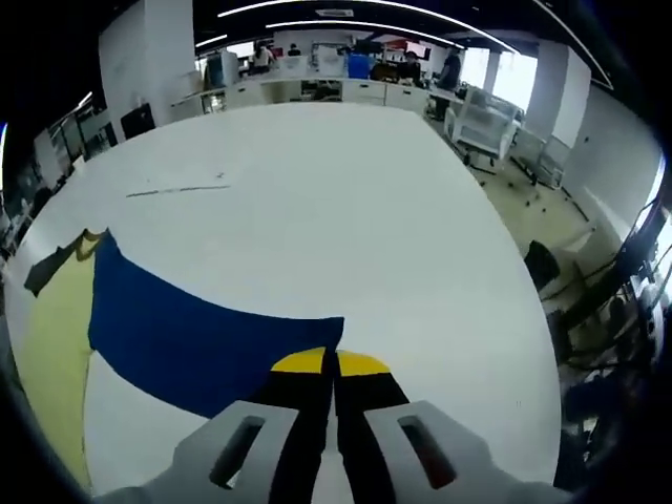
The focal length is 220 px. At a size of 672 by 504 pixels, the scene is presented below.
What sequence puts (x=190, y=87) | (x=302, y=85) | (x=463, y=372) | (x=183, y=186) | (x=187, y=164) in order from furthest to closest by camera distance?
1. (x=302, y=85)
2. (x=190, y=87)
3. (x=187, y=164)
4. (x=183, y=186)
5. (x=463, y=372)

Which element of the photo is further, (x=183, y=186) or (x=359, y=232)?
(x=183, y=186)

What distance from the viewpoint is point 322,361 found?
9.3 centimetres

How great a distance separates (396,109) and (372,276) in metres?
0.756

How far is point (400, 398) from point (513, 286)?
0.236 m

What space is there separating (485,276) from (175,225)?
0.405m

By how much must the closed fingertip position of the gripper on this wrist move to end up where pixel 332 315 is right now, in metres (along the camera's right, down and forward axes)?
(-0.011, -0.002, 0.056)

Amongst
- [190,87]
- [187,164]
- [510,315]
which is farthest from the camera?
[190,87]

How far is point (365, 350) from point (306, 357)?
83 millimetres

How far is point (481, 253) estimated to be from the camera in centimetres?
23.1

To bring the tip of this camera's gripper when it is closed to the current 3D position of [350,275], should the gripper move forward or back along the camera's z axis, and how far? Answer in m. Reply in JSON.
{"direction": "forward", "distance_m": 0.083}

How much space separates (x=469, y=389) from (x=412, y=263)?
0.458ft

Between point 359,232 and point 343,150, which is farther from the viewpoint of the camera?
point 343,150

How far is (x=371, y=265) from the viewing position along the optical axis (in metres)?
0.219

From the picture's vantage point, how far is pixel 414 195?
0.984 ft

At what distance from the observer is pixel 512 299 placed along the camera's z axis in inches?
7.34

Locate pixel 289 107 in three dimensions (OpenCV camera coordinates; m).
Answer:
(-0.149, -0.513, 0.654)

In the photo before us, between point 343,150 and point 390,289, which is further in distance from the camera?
point 343,150

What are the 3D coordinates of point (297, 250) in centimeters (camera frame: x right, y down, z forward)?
(-3.5, -0.3, 23.1)

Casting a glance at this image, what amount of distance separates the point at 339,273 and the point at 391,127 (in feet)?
1.597

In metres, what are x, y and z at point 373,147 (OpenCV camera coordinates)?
(0.084, -0.213, 0.409)

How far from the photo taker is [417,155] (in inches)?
15.61

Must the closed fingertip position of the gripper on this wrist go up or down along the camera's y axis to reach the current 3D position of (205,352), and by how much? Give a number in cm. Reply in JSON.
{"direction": "down", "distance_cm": 2.8}

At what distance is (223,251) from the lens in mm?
229

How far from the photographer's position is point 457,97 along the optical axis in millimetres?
1642

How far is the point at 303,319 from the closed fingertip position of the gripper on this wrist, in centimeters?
6.3

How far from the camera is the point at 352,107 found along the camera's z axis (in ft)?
2.126
